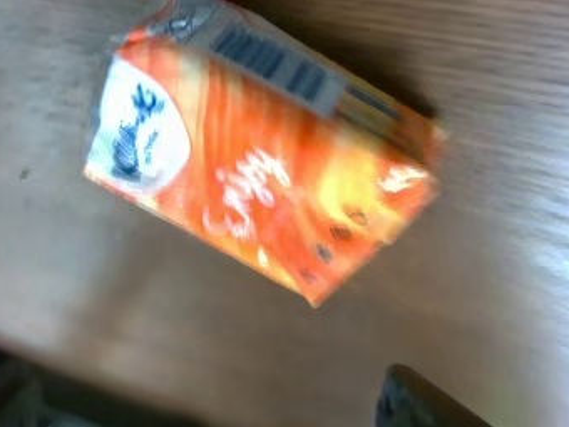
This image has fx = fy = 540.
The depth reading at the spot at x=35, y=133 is 180 mm.
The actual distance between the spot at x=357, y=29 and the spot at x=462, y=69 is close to 25 mm.
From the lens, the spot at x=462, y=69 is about 126 mm away.
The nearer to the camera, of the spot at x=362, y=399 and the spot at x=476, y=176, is the spot at x=476, y=176.
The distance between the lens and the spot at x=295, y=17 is 128 mm.
